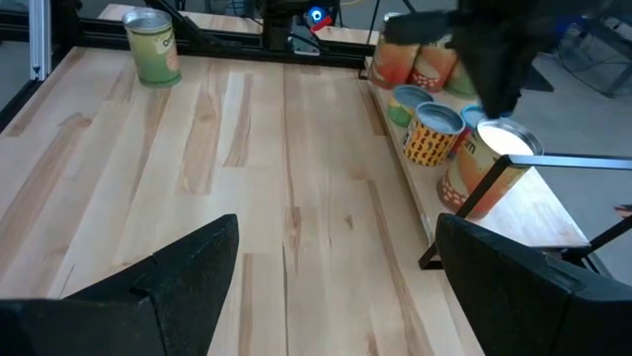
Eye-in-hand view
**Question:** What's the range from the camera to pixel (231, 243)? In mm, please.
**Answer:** 98

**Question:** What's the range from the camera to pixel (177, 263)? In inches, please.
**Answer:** 2.8

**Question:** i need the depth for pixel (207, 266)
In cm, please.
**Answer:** 8.1

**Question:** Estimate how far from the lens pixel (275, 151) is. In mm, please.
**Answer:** 472

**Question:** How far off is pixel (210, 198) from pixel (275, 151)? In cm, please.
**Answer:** 12.0

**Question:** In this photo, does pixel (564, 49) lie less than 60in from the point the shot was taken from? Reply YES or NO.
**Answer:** NO.

